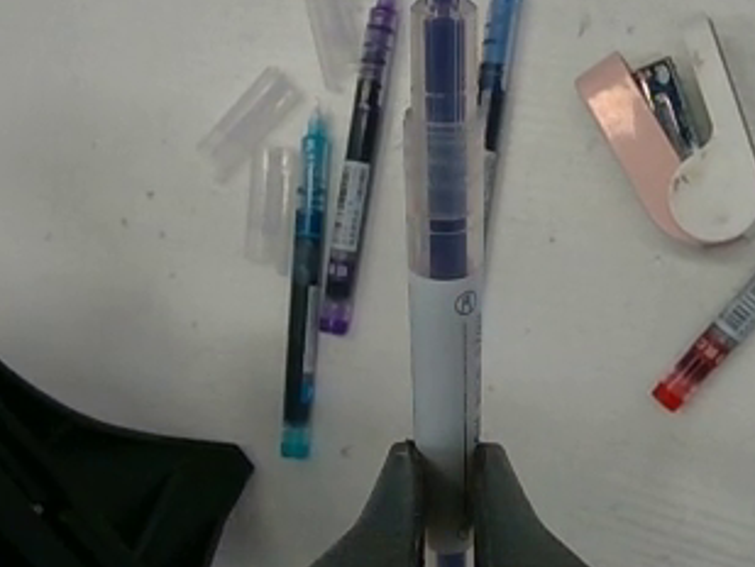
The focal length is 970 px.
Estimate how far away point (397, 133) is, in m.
0.323
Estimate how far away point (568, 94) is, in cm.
30.2
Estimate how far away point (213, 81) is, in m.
0.347
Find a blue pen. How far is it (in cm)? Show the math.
Location: (316, 142)
Edge pixels: (295, 455), (316, 111)
Size in the image = sqrt((316 - 295)**2 + (455 - 111)**2) = 345 px
Real size ~ 11.7 cm
Distance from the camera = focal length * real size / size in the image = 970 * 11.7 / 345 = 32.9 cm
